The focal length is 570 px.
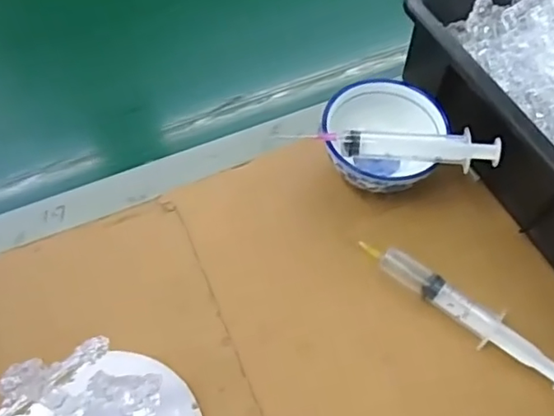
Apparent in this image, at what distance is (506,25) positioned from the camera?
520 mm

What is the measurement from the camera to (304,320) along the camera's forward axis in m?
0.417

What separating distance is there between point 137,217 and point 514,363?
1.003 ft

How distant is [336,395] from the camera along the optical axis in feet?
1.282

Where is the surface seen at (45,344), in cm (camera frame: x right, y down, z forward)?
(-17.7, 10.5, 42.2)

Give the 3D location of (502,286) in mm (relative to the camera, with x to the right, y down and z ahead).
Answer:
(172, 61, 445)

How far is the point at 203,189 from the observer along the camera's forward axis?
474 millimetres

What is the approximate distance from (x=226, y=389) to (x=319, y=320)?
8.3cm

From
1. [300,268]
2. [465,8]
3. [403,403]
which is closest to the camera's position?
[403,403]

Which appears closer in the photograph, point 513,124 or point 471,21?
point 513,124

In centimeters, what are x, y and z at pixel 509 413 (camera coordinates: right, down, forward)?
(16.0, 14.3, 39.9)

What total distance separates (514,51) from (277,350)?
0.999ft

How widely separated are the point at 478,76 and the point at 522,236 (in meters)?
0.134

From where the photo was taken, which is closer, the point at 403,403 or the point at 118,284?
the point at 403,403

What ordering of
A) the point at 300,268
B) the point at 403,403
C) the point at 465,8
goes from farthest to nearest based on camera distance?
the point at 465,8 > the point at 300,268 > the point at 403,403

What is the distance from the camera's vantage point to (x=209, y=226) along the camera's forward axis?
1.508 ft

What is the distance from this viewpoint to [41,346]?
0.421 metres

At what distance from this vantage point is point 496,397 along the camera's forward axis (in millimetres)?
402

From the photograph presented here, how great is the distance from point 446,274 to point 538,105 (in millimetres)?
144

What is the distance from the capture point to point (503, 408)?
400mm

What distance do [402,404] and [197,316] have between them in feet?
0.524

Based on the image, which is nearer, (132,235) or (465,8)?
(132,235)

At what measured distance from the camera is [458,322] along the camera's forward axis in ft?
1.376
